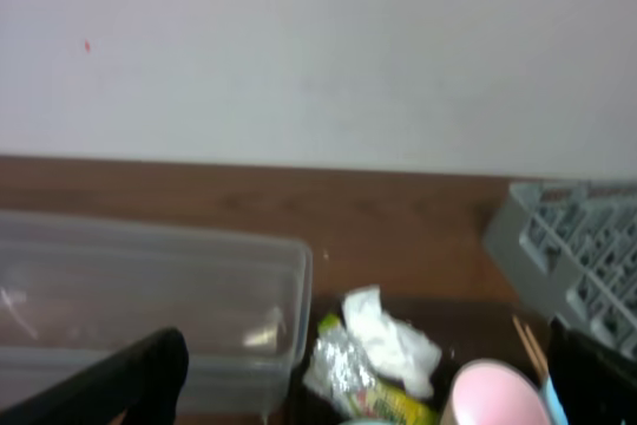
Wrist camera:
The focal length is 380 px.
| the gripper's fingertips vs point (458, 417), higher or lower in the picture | higher |
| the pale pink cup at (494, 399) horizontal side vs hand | right |
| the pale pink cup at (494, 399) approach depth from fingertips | 14 centimetres |
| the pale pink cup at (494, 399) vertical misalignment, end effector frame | down: 20 centimetres |
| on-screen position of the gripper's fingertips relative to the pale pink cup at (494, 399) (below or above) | above |
